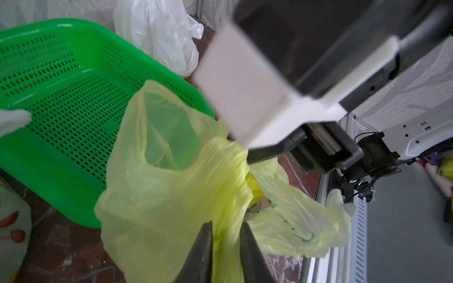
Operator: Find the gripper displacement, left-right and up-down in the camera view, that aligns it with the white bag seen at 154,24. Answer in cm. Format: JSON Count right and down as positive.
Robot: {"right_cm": -14.6, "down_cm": -14.1}
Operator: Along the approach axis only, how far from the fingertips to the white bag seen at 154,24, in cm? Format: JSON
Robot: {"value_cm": 33.4}
